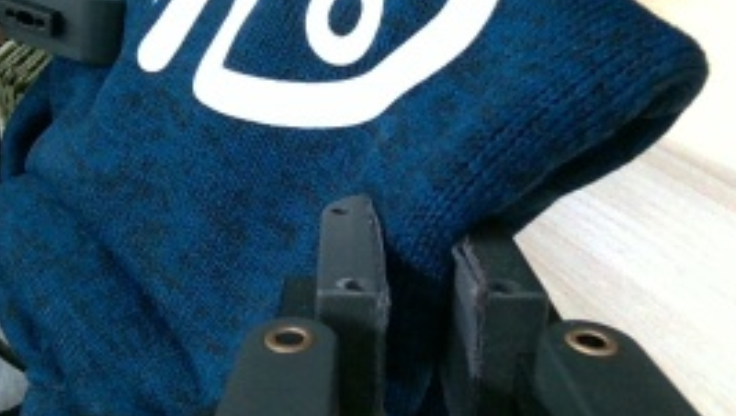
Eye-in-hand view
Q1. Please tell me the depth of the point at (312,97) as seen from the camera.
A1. The depth is 11.9 cm.

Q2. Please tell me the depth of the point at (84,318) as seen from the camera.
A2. The depth is 14.8 cm.

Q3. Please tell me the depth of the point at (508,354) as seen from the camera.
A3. The depth is 7.5 cm.

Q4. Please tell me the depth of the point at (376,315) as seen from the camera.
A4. The depth is 7.3 cm.

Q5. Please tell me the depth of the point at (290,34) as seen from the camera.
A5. The depth is 12.9 cm.

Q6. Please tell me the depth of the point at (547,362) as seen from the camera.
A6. The depth is 6.8 cm.

